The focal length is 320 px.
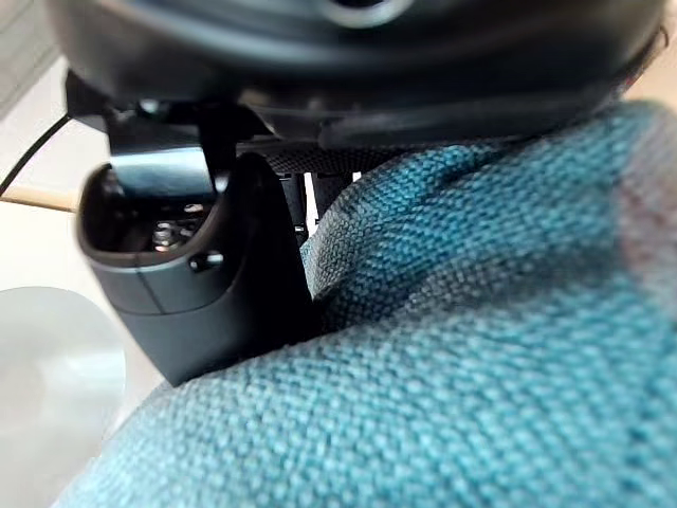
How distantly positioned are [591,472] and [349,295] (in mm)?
45

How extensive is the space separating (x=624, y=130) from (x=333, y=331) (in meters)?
0.065

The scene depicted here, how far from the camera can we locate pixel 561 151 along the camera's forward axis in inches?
2.27

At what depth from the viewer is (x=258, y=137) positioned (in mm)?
66

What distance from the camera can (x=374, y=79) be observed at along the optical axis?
4.8 centimetres

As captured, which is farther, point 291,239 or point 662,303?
point 291,239

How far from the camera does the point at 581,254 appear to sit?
51 mm

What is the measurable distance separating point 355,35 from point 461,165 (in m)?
0.035

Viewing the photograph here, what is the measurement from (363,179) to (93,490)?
0.282 feet

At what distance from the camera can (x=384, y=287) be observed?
0.064m

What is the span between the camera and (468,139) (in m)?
0.058

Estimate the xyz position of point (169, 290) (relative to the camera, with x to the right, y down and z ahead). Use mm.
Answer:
(-29, 5, 53)

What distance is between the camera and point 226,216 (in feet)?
0.171

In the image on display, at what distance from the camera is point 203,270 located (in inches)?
2.04

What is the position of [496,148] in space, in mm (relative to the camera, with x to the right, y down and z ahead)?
(30, -22, 63)

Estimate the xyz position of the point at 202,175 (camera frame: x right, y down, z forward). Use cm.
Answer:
(-2.4, -1.4, 5.3)

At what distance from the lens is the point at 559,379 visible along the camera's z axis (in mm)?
44

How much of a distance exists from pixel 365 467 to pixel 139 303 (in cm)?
4.6

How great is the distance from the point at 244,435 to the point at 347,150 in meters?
0.061

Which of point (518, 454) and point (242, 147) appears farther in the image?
point (242, 147)

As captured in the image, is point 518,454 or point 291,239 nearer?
point 518,454
